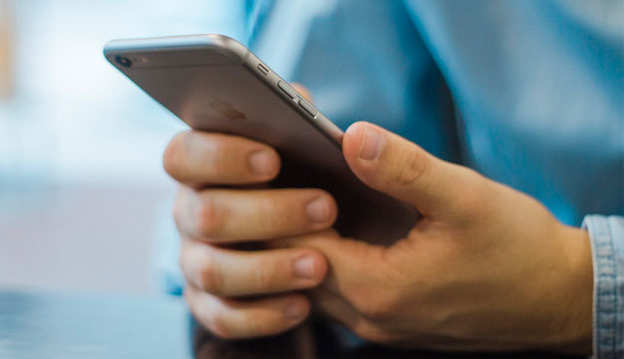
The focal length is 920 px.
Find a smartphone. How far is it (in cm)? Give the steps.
Pixel: (263, 117)
Endpoints: (116, 40), (409, 228)
Span in pixels = sqrt((409 - 116)^2 + (228 - 40)^2) = 348 px
Real span ≈ 11.5 cm
Distance from the camera = focal length * real span / span in pixels = 920 * 11.5 / 348 = 30.4 cm
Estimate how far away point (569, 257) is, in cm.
34.2
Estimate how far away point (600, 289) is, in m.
0.33
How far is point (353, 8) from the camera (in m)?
0.43
